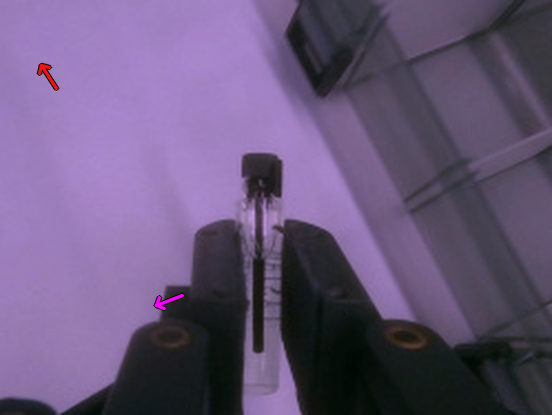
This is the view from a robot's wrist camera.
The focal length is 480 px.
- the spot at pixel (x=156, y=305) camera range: 148 mm.
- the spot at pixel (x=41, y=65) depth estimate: 163 mm.
